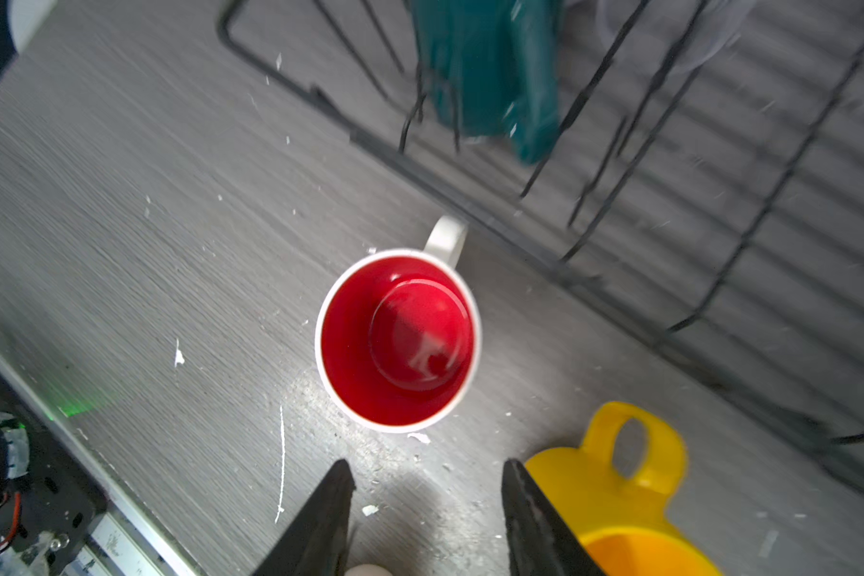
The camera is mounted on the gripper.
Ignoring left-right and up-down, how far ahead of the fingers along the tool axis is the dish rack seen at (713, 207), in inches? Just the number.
6.1
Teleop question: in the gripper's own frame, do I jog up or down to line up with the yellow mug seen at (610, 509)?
down
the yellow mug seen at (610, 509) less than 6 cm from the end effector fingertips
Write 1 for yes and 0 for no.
0
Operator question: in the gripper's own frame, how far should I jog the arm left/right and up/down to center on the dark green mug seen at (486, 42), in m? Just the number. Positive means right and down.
[0.028, -0.116]
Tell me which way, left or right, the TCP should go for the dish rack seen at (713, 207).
right
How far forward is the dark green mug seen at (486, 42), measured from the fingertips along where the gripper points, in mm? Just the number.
113
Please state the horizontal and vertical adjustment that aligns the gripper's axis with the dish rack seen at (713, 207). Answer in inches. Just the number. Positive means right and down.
[7.7, -1.5]
